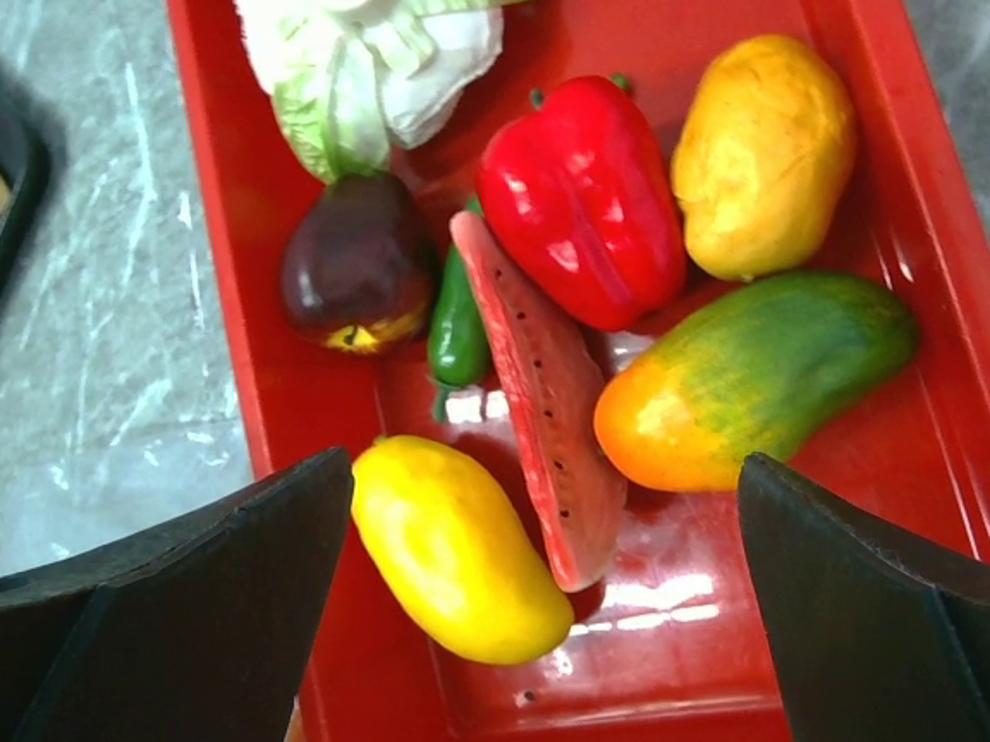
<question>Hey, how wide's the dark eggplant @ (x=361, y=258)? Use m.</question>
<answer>0.07 m</answer>
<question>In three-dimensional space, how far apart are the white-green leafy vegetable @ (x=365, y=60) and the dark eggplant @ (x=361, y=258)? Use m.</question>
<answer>0.08 m</answer>
